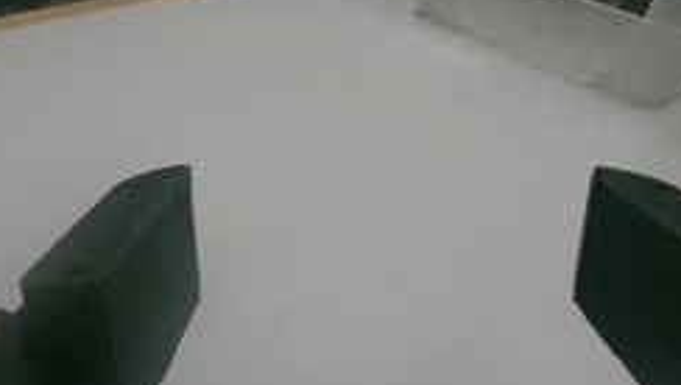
[INFO] pixel (227, 344)/pixel (514, 43) closer to camera: Pixel (227, 344).
[INFO] estimated 3D distance, pixel (551, 107) to pixel (227, 344): 26.8 cm.
[INFO] pixel (241, 9) camera depth: 47.5 cm.
[INFO] pixel (425, 179) distance from lens: 29.9 cm.
[INFO] farther from camera (pixel (551, 107) vs pixel (545, 361)): Pixel (551, 107).
[INFO] pixel (191, 68) distance from viewpoint: 38.1 cm.
[INFO] estimated 3D distance, pixel (425, 179) to pixel (514, 43): 19.0 cm.
